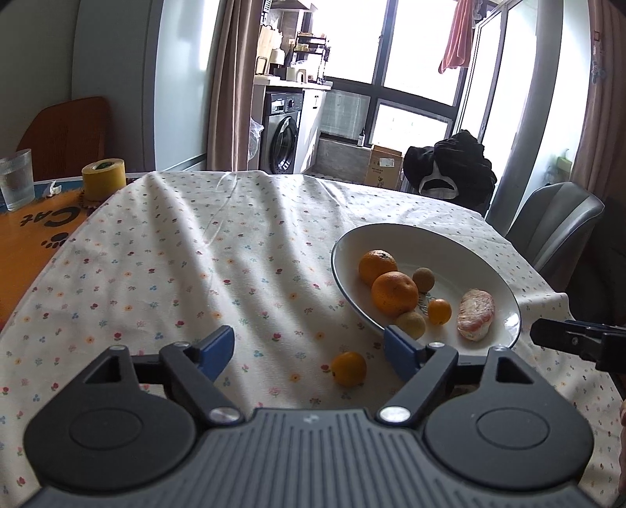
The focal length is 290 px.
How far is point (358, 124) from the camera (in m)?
2.711
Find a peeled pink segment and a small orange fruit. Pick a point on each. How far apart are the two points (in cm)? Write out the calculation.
Peeled pink segment: pixel (477, 309), depth ≈ 25.6 cm
Small orange fruit: pixel (375, 263), depth ≈ 27.8 cm
Offset across the image ≈ 11.5 cm
Depth offset = 27.8 − 25.6 = 2.2 cm
Straight-line distance = √(offset across the image² + depth offset²) = √(11.5² + 2.2²) = 11.7 cm
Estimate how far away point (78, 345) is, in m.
0.175
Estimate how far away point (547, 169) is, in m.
0.995
